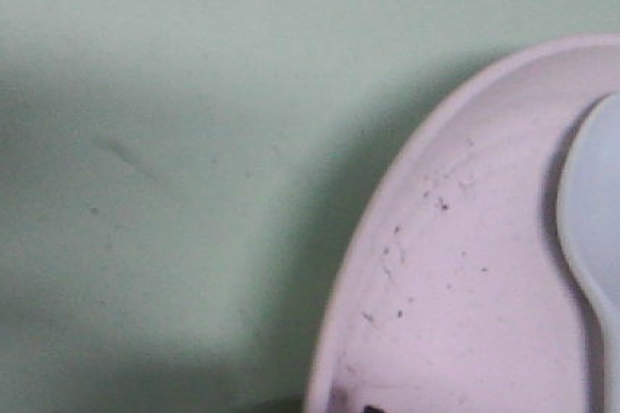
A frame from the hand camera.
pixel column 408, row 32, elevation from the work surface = 0.0 centimeters
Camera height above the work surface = 12.6 centimeters
